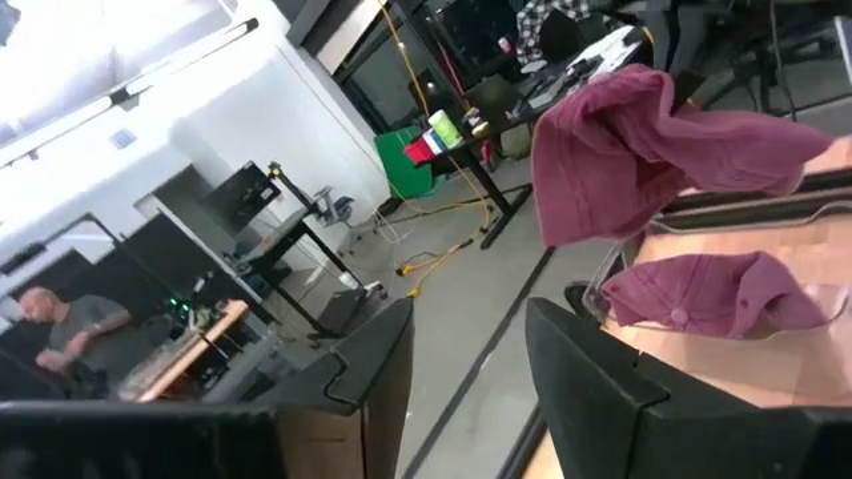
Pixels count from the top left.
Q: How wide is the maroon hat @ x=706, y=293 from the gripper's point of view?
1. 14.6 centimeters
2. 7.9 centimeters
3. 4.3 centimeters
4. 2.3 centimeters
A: 2
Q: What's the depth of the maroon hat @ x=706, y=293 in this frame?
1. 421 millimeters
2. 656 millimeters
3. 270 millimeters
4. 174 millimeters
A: 1
